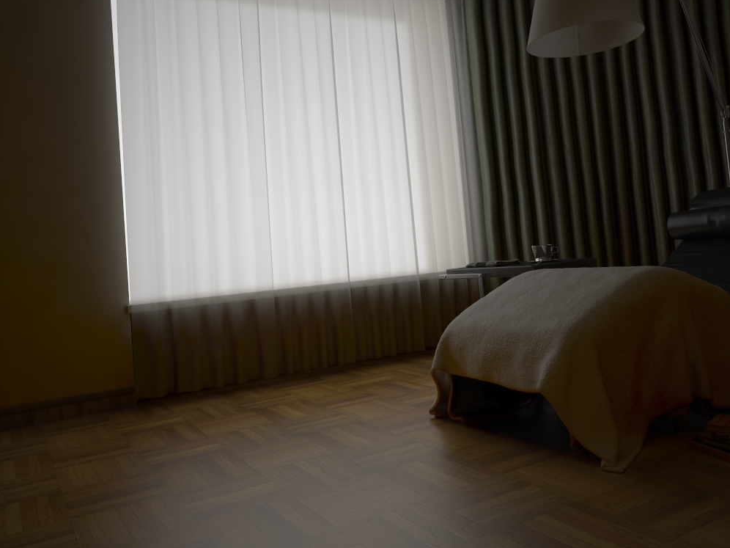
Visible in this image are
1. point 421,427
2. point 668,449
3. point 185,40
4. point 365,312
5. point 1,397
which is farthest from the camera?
point 365,312

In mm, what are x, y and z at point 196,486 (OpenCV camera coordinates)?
(-489, 613, 1944)

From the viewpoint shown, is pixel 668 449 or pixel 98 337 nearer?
pixel 668 449

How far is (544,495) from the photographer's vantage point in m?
1.66

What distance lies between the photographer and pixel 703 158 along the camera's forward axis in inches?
145

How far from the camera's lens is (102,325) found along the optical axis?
3056mm

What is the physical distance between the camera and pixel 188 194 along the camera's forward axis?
314cm

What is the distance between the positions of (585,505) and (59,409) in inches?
92.1

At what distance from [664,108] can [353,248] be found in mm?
1996

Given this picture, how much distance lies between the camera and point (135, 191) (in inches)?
120

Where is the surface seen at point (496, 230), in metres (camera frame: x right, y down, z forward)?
(0.82, -0.27, 4.01)

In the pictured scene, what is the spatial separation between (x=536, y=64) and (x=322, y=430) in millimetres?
2665

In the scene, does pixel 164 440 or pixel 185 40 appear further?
pixel 185 40

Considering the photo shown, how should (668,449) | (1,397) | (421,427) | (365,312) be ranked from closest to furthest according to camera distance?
(668,449) < (421,427) < (1,397) < (365,312)

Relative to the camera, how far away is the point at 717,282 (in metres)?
2.65

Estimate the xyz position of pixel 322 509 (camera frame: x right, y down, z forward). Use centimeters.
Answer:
(-11, 59, 169)

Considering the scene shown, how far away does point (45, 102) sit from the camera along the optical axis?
2.92 m

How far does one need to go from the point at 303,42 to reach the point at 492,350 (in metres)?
2.19

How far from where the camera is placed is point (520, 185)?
392 centimetres

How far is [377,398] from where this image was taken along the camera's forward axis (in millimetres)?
2866

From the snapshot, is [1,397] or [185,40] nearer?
[1,397]

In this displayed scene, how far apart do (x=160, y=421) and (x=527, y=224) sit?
235cm

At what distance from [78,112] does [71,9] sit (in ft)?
1.64
